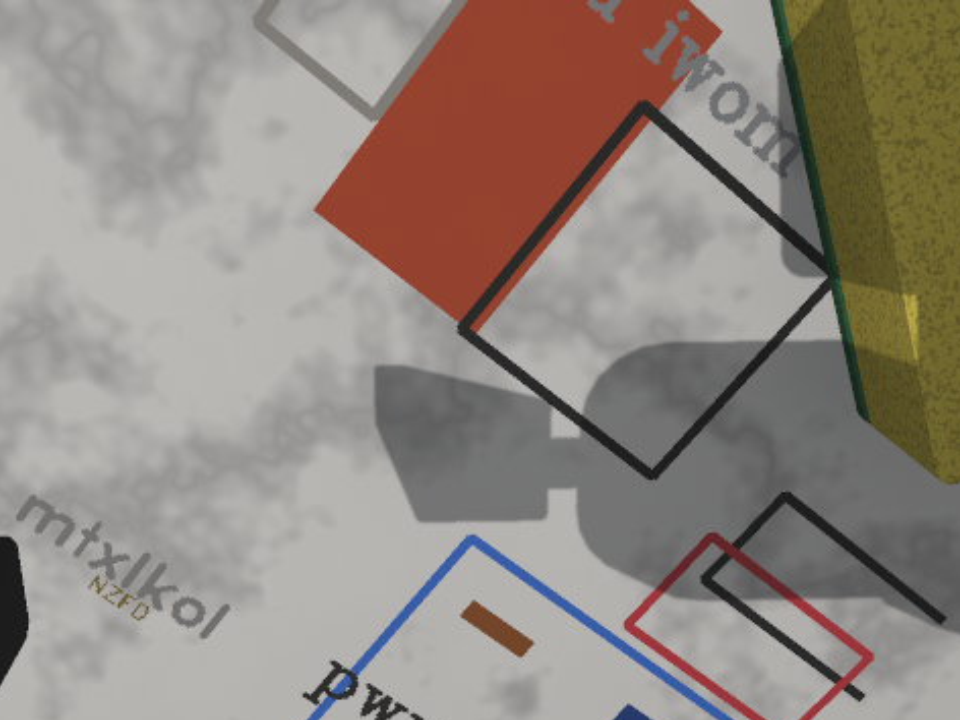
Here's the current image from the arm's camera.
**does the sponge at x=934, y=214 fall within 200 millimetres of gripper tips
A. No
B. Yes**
B.

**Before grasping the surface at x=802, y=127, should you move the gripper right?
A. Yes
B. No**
A.

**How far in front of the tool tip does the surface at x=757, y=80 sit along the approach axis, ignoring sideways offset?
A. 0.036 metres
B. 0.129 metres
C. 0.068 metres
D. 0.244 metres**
B.

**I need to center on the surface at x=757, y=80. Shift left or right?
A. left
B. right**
B.

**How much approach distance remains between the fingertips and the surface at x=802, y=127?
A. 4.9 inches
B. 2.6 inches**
A.

